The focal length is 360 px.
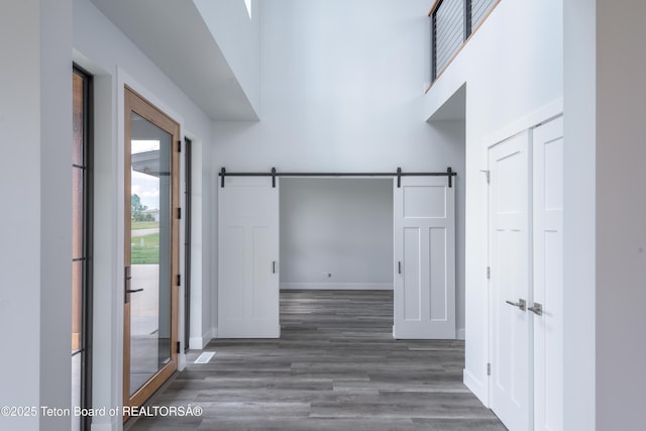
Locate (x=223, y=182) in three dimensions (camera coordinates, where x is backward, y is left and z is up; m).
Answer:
(-4.46, 1.24, 0.42)

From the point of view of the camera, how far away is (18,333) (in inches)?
39.7

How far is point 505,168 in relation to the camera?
256cm

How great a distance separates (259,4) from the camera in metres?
4.46

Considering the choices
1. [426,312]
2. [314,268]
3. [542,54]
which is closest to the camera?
[542,54]

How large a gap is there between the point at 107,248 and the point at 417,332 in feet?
11.7

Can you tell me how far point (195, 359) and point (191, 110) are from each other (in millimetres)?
2608

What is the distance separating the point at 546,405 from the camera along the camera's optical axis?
6.81ft

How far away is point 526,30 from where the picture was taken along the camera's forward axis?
229 cm

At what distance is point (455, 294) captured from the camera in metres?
4.44

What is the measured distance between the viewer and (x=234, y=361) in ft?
12.1

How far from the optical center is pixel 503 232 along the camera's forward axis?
258cm

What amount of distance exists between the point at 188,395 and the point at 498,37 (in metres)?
3.73

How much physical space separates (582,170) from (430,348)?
3.37 metres

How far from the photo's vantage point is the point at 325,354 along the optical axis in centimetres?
391

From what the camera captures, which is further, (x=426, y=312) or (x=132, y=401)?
(x=426, y=312)

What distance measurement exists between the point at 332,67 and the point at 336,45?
0.91ft

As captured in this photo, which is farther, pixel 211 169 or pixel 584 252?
pixel 211 169

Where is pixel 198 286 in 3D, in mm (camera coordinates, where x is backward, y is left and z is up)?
(-4023, 1405, -796)

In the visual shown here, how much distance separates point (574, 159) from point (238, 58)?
9.69ft

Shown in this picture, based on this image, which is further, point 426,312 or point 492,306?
point 426,312

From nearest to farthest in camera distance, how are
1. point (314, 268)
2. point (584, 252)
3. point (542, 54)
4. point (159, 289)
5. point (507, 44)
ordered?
1. point (584, 252)
2. point (542, 54)
3. point (507, 44)
4. point (159, 289)
5. point (314, 268)

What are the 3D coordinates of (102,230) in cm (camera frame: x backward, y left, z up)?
(-226, 140, -10)
